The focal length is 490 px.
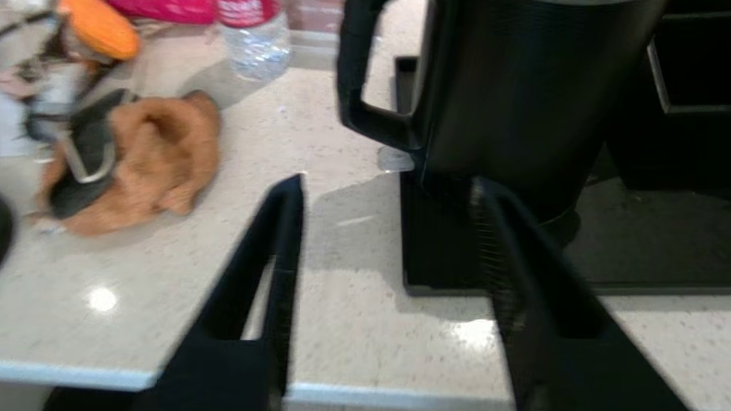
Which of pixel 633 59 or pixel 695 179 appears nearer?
pixel 633 59

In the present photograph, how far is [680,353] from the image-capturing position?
0.311 meters

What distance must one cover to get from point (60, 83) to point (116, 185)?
0.112 m

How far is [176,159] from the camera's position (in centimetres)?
38.9

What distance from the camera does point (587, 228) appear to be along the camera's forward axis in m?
0.362

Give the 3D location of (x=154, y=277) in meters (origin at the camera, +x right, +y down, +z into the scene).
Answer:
(-0.158, 0.054, 0.354)

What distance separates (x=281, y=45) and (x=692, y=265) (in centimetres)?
38.5

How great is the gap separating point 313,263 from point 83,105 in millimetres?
287

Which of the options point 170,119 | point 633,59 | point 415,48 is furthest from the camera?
point 415,48

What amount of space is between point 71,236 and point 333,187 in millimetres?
212

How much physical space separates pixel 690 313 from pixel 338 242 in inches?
9.62

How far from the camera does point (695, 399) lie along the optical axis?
0.296m

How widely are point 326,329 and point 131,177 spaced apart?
184 mm

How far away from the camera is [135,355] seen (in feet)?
1.049

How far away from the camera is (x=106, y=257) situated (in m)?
0.364

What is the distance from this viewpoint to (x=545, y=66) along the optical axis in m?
0.256

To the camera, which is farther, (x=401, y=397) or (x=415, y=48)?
(x=415, y=48)

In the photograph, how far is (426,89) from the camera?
31.7 cm

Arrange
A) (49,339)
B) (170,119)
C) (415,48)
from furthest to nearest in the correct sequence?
(415,48) > (170,119) > (49,339)

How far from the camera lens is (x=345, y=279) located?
35.0 cm

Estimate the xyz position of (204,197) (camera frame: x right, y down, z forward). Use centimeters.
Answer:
(-13.3, -0.6, 39.6)

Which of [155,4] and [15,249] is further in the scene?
[155,4]

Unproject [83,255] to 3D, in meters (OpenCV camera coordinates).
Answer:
(-0.219, 0.039, 0.366)
